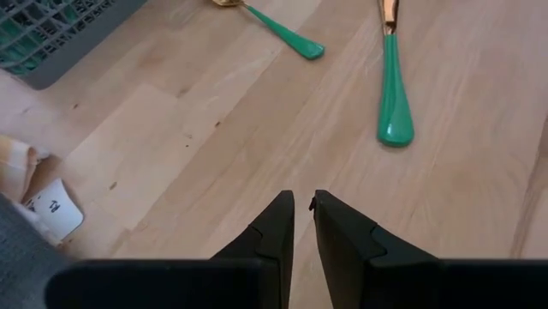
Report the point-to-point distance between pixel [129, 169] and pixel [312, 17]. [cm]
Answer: 20.4 cm
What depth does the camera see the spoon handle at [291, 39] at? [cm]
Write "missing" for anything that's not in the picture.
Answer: 24.1 cm
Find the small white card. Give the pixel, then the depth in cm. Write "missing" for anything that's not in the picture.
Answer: [51, 206], 19.0 cm
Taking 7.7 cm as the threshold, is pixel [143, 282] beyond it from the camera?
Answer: Nope
